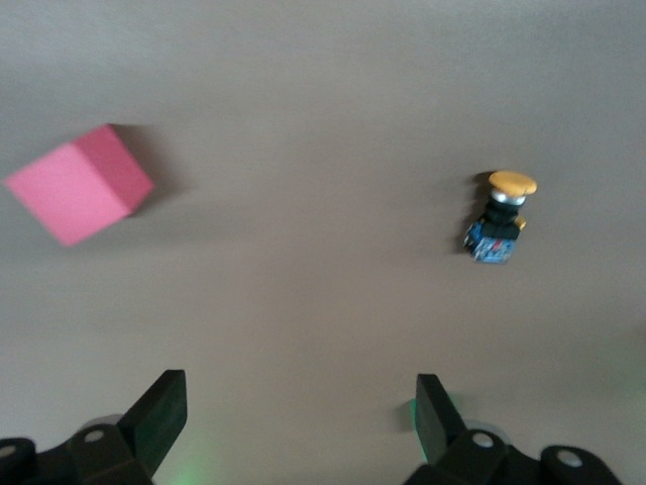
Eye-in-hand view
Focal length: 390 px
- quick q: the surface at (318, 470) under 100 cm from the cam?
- yes
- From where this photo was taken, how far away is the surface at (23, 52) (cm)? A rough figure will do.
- 28 cm
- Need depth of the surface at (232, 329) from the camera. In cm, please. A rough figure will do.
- 42 cm
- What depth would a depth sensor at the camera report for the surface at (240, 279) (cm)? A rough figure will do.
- 39 cm
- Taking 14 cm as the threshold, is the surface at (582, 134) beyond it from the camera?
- yes
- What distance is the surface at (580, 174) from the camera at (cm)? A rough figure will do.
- 36 cm
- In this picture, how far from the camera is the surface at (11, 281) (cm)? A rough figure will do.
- 37 cm
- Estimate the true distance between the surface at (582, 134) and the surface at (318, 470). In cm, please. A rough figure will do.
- 52 cm
